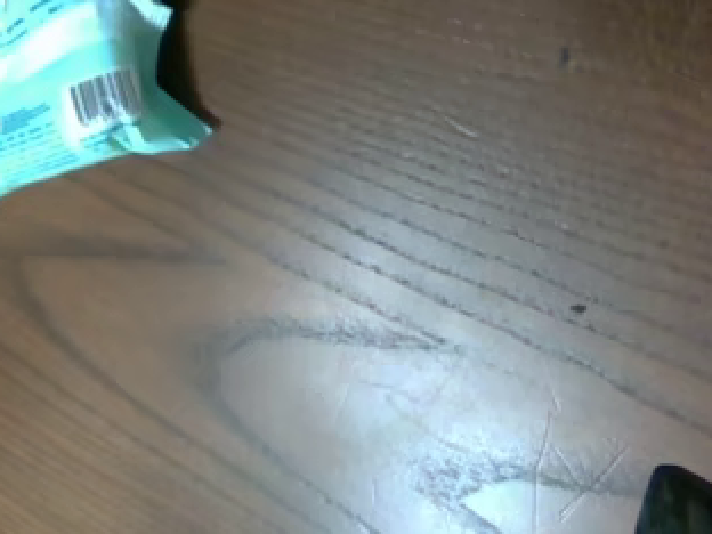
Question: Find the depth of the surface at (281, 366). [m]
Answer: 0.253 metres

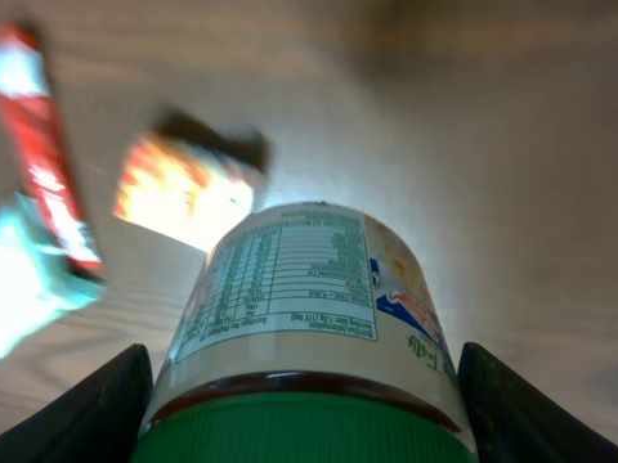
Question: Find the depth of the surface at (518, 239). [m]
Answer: 0.244 metres

